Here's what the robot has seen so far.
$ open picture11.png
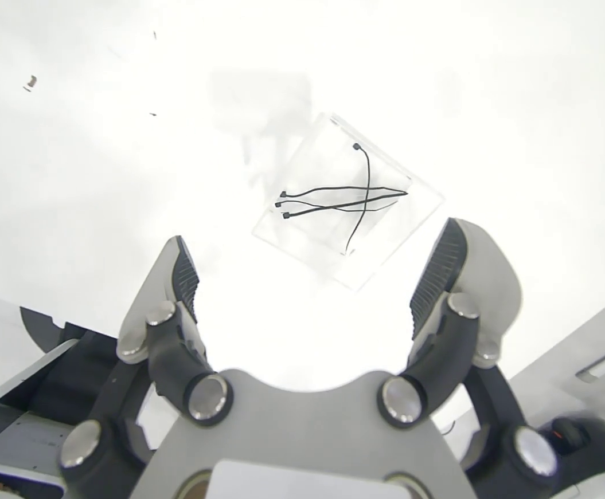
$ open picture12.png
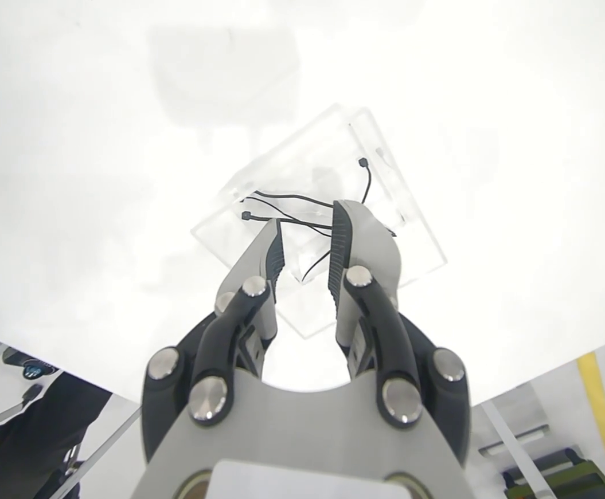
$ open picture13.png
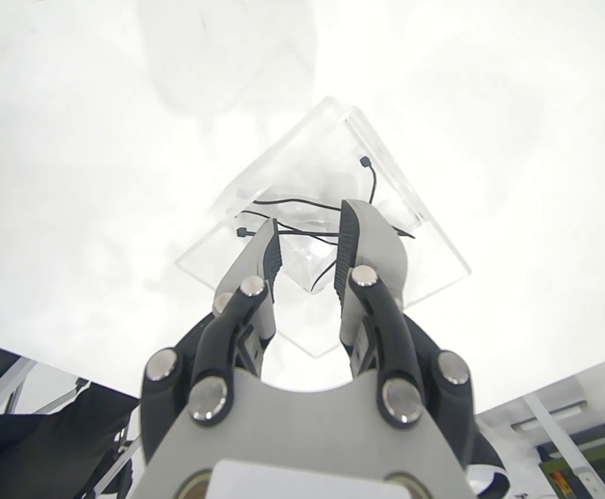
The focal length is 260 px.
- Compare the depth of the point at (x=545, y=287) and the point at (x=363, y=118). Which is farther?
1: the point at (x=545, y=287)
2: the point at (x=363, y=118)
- 1
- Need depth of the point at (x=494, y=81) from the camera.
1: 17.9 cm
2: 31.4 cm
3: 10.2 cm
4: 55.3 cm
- 3
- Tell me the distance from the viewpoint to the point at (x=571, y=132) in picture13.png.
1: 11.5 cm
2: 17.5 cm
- 1
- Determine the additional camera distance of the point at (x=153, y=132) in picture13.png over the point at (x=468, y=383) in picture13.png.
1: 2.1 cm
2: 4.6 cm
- 2
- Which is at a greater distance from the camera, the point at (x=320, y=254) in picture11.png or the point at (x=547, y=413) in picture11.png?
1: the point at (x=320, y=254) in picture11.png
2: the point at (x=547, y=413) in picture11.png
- 2
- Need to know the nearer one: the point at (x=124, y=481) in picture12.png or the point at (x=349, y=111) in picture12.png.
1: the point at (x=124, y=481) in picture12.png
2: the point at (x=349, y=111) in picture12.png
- 2
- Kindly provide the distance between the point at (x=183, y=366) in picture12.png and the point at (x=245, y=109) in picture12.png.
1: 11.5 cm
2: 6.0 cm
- 1
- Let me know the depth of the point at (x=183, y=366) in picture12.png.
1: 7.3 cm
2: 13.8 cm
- 1
